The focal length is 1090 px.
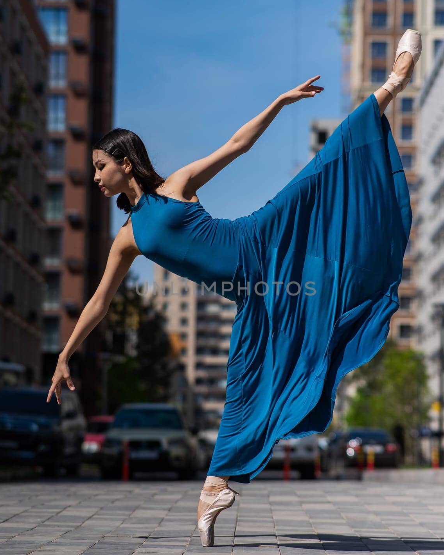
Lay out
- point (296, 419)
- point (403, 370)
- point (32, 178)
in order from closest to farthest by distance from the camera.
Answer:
point (296, 419)
point (32, 178)
point (403, 370)

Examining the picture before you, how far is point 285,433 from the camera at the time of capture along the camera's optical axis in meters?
5.64

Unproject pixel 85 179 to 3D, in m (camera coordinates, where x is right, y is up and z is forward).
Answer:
(-9.76, 7.01, 77.83)

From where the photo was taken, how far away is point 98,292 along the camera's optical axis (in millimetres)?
6212

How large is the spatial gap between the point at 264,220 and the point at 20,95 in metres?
15.4

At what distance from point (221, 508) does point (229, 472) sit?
0.20 metres

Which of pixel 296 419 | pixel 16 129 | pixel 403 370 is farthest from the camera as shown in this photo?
pixel 403 370

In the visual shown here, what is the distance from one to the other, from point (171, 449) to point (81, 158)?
5972cm

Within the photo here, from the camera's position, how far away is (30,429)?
809 inches

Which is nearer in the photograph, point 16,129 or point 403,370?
point 16,129

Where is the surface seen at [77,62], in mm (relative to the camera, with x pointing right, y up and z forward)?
(-10418, 15443, 78405)

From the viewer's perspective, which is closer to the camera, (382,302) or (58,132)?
(382,302)

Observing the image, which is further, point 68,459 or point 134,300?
point 134,300

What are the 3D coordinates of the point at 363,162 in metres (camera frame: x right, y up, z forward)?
(0.81, 0.66, 6.21)

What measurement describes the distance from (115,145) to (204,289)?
3.06ft

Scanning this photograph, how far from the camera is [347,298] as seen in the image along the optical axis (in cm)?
601

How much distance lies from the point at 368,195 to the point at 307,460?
1737cm

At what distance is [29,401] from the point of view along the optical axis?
2146 centimetres

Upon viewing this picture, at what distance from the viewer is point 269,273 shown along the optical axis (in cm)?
595

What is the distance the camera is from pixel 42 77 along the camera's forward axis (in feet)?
212

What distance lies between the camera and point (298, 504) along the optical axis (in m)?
9.78

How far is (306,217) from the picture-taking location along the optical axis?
20.0ft

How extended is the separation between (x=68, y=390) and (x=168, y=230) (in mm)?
21891
